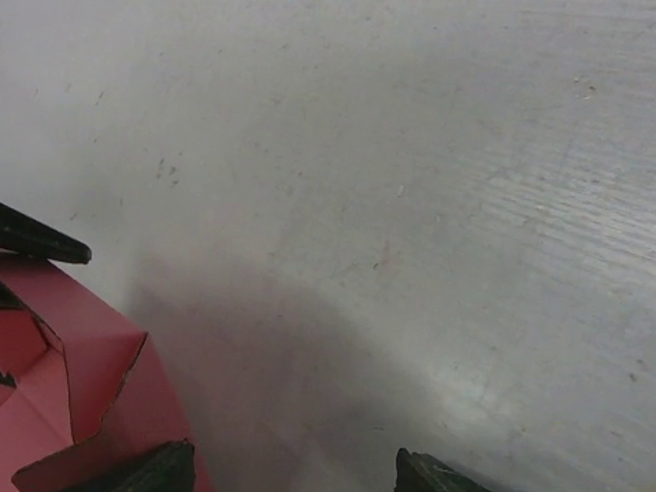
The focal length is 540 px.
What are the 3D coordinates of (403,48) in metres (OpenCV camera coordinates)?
(0.025, -0.066, 0.183)

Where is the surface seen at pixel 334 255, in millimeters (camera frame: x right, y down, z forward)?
(2, 3, 185)

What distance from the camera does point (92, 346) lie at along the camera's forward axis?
0.130m

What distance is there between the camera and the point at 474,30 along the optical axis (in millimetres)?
168

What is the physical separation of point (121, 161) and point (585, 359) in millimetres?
236

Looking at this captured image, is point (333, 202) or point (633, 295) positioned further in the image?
point (333, 202)

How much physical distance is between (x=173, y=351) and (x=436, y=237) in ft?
0.415

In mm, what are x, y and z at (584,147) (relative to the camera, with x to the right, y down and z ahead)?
(66, -26, 143)

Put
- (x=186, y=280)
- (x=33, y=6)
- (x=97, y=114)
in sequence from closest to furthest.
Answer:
(x=186, y=280)
(x=97, y=114)
(x=33, y=6)

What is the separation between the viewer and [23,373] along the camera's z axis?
0.230 metres

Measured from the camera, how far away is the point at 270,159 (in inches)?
8.33

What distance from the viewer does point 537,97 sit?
153 millimetres

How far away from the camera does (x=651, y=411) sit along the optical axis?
0.409 feet

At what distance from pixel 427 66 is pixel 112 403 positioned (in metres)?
0.137

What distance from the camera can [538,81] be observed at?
153 millimetres

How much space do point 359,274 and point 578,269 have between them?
0.066 m

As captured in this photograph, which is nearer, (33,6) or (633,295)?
(633,295)

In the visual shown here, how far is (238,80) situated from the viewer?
23.2cm

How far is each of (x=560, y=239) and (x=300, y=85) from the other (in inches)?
4.49

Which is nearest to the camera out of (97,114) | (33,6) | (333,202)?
(333,202)

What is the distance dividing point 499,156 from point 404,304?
0.168ft

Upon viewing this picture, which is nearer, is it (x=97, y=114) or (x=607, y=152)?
(x=607, y=152)

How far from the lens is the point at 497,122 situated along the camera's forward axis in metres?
0.158
